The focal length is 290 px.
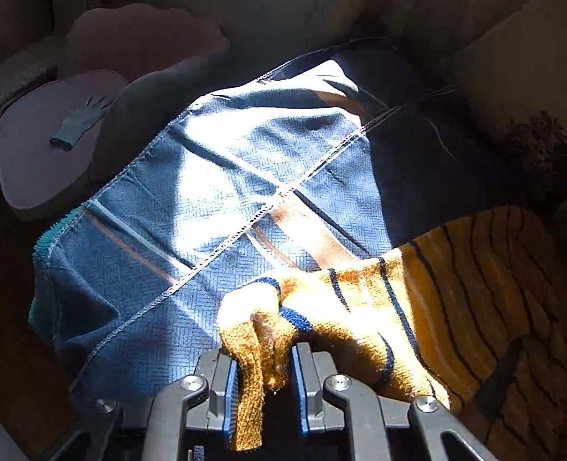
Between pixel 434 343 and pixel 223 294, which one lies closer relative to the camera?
pixel 223 294

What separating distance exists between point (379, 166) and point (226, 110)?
0.450 ft

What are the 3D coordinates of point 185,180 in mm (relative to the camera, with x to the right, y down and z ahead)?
(-65, -34, 184)

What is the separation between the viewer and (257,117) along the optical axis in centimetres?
22.2

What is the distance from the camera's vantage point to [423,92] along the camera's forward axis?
1.054 feet

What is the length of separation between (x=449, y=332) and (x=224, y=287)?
17.3 cm

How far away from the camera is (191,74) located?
1.559 ft

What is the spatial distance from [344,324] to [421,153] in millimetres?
224

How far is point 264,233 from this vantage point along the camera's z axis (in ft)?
0.60

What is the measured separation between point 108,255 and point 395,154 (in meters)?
0.25

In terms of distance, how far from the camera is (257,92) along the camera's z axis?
231 millimetres

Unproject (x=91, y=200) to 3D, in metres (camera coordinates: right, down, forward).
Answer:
(-0.126, -0.022, 0.159)

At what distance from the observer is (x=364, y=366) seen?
0.11 m

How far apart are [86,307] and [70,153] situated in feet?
1.78

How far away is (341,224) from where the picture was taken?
20.4 centimetres

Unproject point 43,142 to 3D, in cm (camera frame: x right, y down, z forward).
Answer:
(-54.6, -21.9, 47.2)

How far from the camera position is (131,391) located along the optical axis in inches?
4.57

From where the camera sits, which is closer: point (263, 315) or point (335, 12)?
point (263, 315)

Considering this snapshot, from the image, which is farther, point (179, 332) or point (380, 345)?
point (179, 332)

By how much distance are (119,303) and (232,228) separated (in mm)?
82

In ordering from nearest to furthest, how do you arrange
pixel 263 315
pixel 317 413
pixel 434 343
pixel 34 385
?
pixel 317 413 < pixel 263 315 < pixel 434 343 < pixel 34 385

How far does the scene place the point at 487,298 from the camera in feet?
0.69

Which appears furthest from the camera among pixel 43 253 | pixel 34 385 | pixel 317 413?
pixel 34 385
